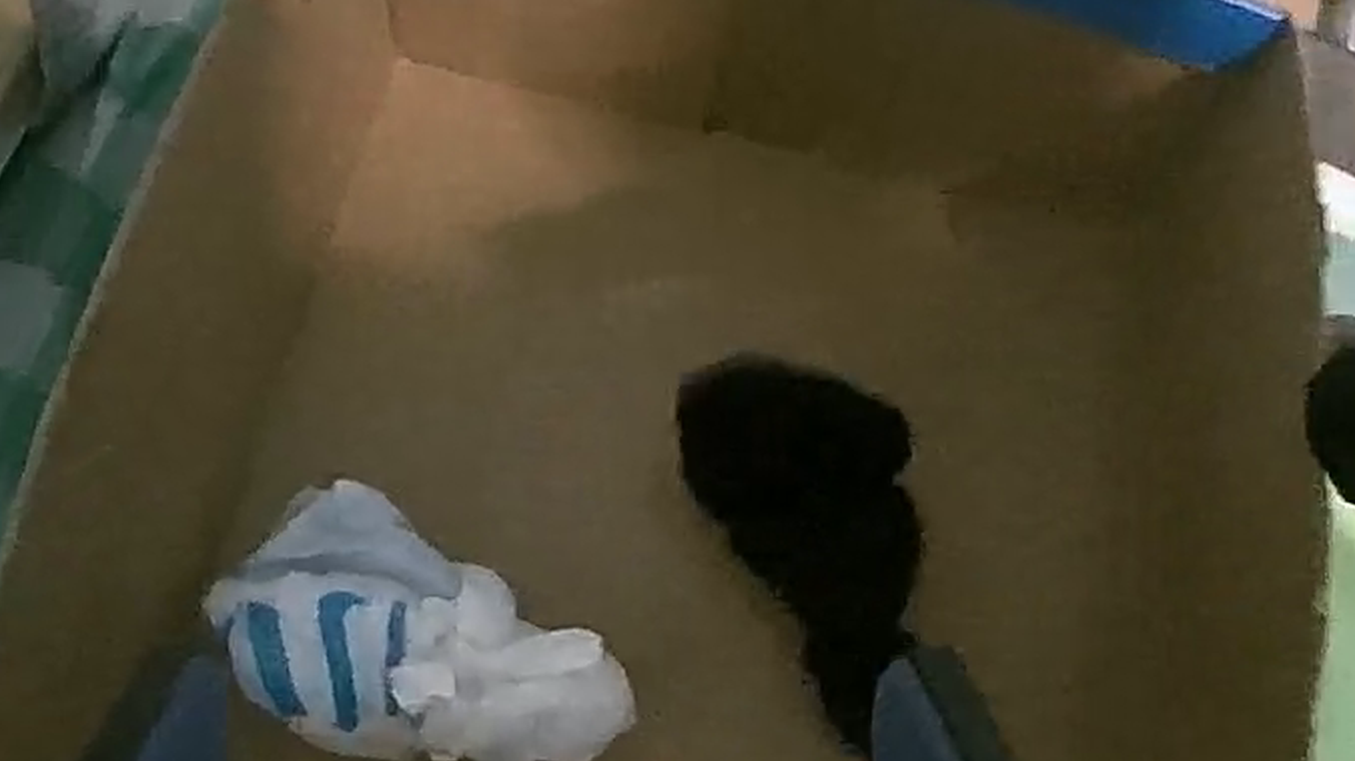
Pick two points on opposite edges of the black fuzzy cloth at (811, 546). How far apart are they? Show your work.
True size ≈ 4.3 cm
Opposite edges: (754, 581), (909, 489)
Size in pixels = √((909 − 754)² + (581 − 489)²) = 180 px
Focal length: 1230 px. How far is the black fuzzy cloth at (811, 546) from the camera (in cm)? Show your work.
Distance from the camera = focal length × true size / size in pixels = 1230 × 4.3 / 180 = 29.4 cm
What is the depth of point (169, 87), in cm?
34.6
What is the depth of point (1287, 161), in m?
0.225
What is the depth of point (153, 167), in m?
0.213
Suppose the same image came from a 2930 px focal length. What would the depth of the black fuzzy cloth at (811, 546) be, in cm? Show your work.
Distance from the camera = focal length × true size / size in pixels = 2930 × 4.3 / 180 = 70.0 cm
